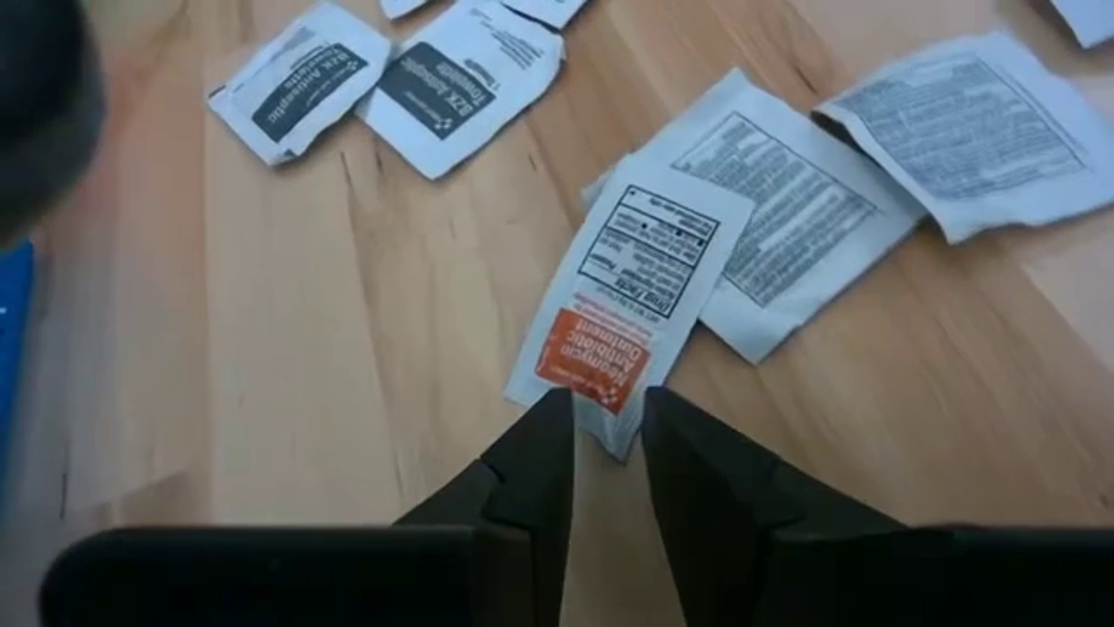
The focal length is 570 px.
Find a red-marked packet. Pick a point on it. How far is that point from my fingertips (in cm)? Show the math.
Where the fingertips would meet: pixel (612, 417), depth ≈ 11.0 cm
Red-marked packet: pixel (664, 227), depth ≈ 12.7 cm
Forward = object depth − fingertip depth = 12.7 − 11.0 = 1.7 cm
Right of the fingertips ≈ 1.3 cm
Down from the fingertips ≈ -4.0 cm
Distance = √(forward² + right² + down²) = √(1.7² + 1.3² + (-4.0)²) = 4.5 cm
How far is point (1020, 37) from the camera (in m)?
0.129
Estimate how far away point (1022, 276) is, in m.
0.108
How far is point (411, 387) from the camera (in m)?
0.127
